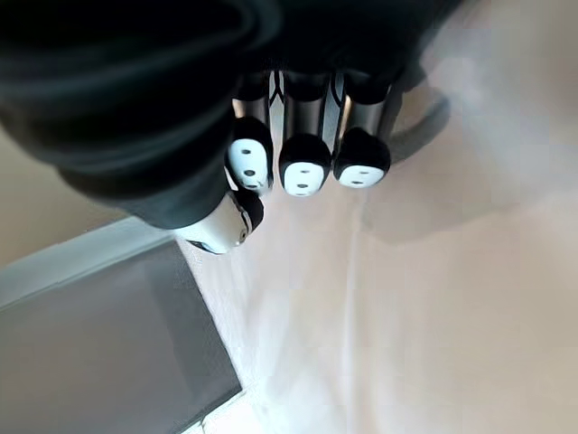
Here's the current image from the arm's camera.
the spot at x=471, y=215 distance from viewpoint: 4.2 in
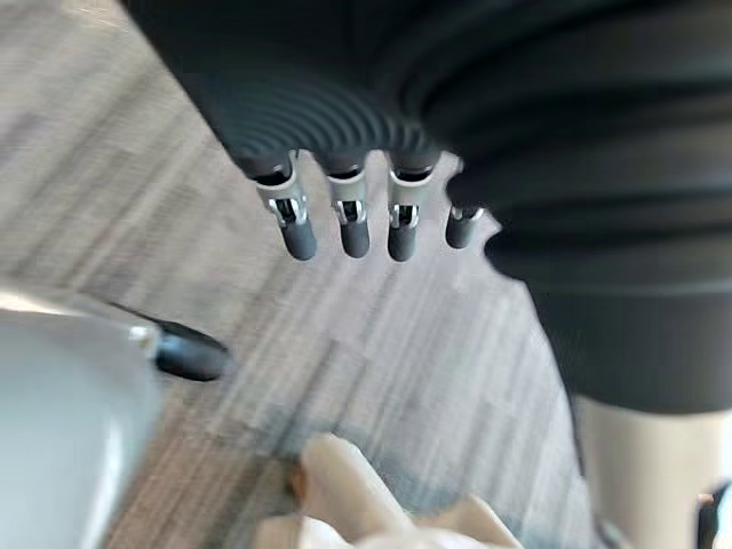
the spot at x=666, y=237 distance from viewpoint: 2.0 in
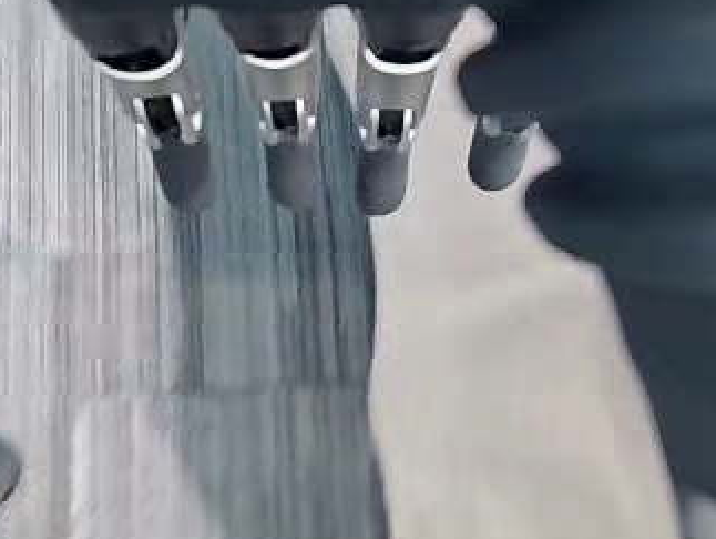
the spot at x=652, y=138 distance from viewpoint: 2.5 in
